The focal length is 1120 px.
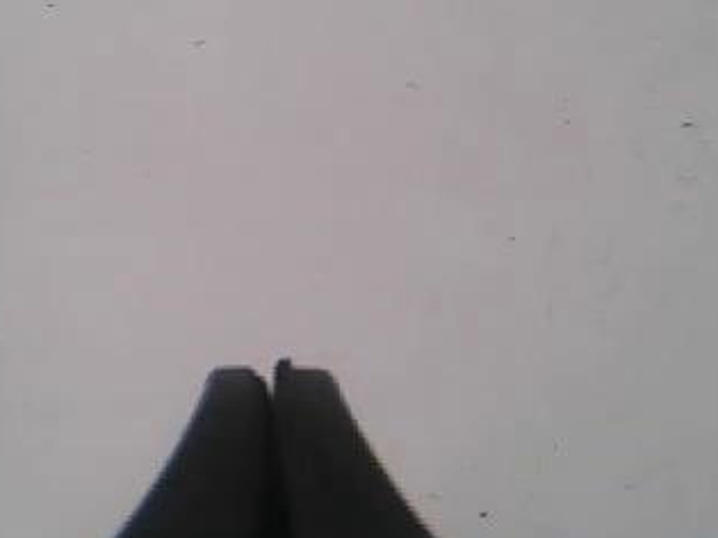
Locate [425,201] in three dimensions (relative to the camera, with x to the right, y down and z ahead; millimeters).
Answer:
(19, -19, 320)

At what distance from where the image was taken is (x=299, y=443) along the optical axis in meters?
0.10

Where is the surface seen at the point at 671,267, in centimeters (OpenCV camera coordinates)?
(8.2, -0.1, 30.8)

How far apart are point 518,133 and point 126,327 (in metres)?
0.13

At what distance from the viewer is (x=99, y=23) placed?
0.37 metres

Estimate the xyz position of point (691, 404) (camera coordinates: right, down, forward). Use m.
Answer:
(0.078, 0.031, 0.281)

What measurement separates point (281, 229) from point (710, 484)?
122 millimetres

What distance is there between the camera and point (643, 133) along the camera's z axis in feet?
1.12

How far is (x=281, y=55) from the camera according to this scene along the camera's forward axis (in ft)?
1.18

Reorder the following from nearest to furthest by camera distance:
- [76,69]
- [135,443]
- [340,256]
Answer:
[135,443] < [340,256] < [76,69]

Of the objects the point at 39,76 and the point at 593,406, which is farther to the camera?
the point at 39,76

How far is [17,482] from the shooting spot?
0.26 metres

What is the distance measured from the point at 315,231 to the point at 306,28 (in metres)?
0.09

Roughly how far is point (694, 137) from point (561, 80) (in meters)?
0.04

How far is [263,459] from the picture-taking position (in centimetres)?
9.7

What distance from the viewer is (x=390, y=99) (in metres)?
0.35

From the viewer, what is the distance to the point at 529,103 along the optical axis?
34.9 cm

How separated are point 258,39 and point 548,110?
0.10 metres

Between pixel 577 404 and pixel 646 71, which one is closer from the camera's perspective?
pixel 577 404

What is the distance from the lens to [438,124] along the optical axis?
1.120 ft

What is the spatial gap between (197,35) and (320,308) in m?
0.12

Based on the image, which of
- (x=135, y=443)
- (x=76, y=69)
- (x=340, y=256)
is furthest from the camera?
(x=76, y=69)
